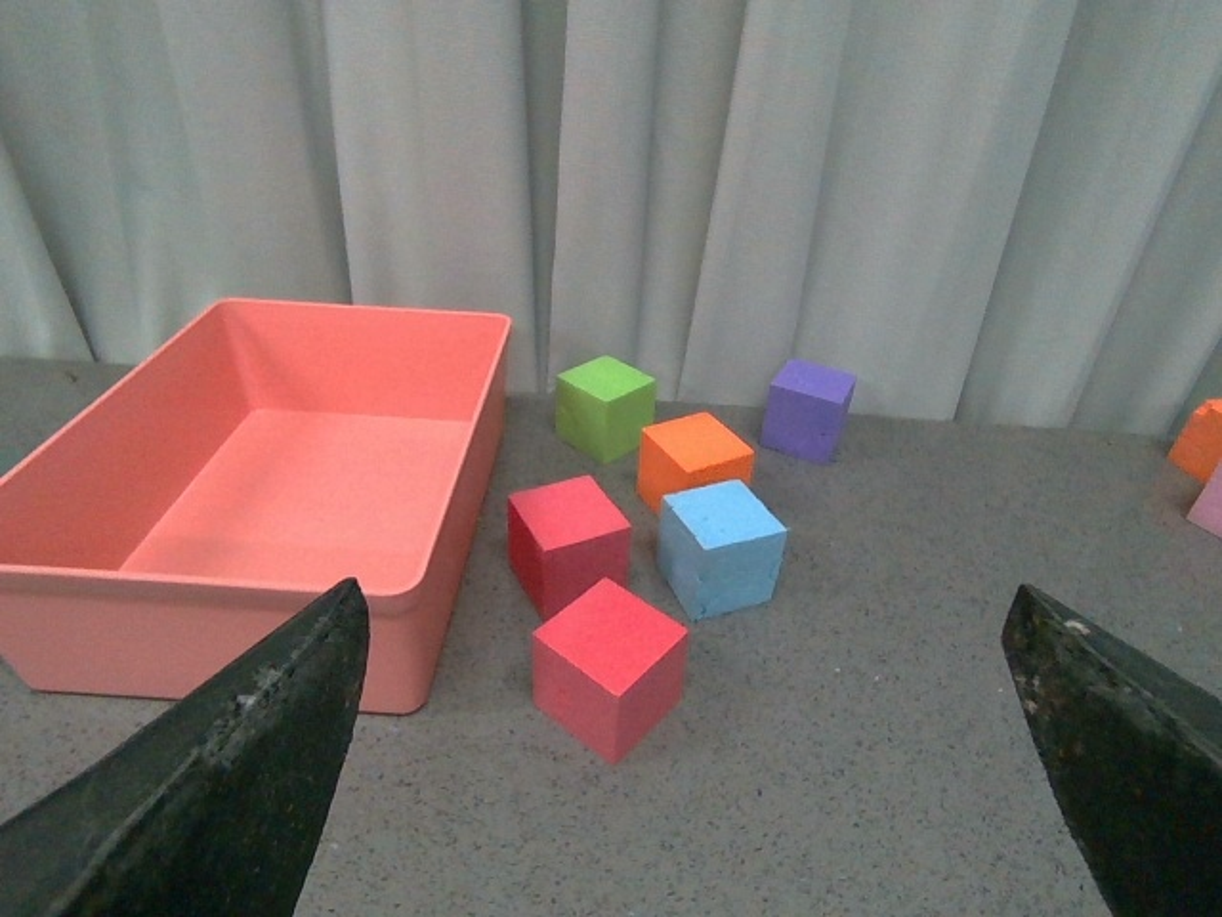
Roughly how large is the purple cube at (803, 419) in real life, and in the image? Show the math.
True size ~ 8.1 cm
Endpoints: (793, 456), (818, 365)
Size in the image = sqrt((818 - 793)**2 + (456 - 365)**2) = 94 px
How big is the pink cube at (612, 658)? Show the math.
True size ~ 7.9 cm
Endpoints: (561, 723), (653, 608)
Size in the image = sqrt((653 - 561)**2 + (723 - 608)**2) = 147 px
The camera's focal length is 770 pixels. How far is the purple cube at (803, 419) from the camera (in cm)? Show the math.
Depth = focal length * true size / size in the image = 770 * 8.1 / 94 = 66.4 cm
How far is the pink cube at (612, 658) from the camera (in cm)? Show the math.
Depth = focal length * true size / size in the image = 770 * 7.9 / 147 = 41.4 cm
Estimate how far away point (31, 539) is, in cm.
41.5
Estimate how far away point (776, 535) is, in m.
0.472
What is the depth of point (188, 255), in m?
0.700
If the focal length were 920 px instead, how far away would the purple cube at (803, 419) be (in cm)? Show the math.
Depth = focal length * true size / size in the image = 920 * 8.1 / 94 = 79.3 cm
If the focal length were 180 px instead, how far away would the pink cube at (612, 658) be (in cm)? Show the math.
Depth = focal length * true size / size in the image = 180 * 7.9 / 147 = 9.7 cm
